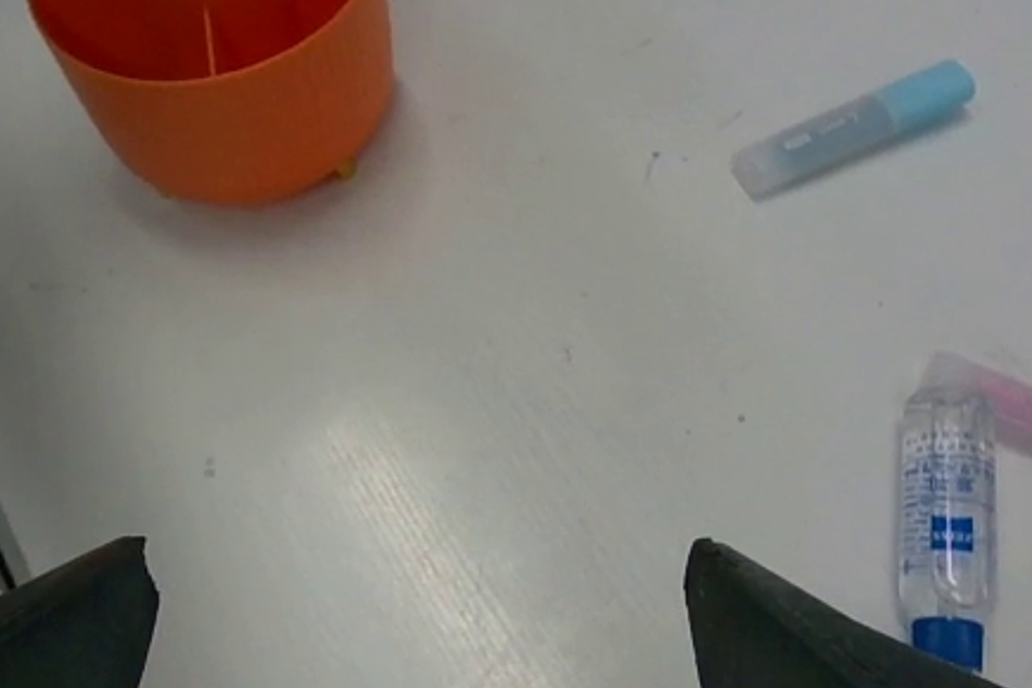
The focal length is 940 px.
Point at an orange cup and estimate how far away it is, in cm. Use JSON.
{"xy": [285, 88], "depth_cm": 36.9}
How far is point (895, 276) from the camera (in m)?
0.407
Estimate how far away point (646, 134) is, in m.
0.448
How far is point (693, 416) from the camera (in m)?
0.387
